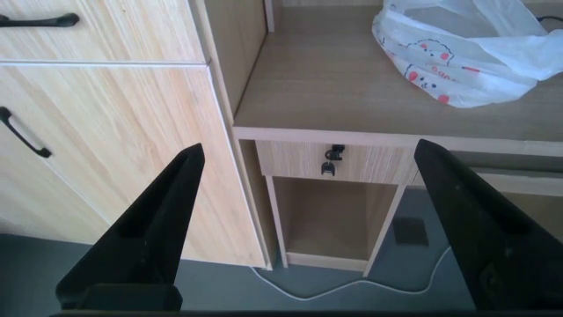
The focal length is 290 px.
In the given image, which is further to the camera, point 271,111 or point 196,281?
point 196,281

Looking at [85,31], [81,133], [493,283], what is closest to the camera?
[493,283]

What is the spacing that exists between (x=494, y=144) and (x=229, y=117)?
42.1 cm

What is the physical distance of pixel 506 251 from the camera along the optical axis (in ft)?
0.259

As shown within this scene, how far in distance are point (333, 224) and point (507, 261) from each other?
952 mm

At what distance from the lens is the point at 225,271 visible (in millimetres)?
1058

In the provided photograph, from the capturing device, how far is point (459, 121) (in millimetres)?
460

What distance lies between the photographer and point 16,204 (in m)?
0.894

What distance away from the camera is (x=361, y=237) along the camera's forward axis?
974 millimetres

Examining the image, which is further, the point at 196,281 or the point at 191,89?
the point at 196,281

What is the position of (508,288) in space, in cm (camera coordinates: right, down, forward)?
(6.2, 3.3, 7.9)

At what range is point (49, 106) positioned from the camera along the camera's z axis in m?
0.502

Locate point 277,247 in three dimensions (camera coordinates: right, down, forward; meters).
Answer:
(-0.019, 0.291, 1.021)

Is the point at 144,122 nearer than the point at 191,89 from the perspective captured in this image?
No

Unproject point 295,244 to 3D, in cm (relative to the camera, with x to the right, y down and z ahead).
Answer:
(4.2, 26.6, 97.6)

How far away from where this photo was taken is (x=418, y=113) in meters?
0.475

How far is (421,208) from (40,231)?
4.762 feet

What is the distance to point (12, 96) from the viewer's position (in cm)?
49.6

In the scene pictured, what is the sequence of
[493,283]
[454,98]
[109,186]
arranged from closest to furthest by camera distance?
[493,283]
[454,98]
[109,186]

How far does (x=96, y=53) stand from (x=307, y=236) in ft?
2.596

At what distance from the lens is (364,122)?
0.469 metres

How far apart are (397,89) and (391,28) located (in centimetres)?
10.4

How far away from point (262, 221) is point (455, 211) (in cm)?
70.2
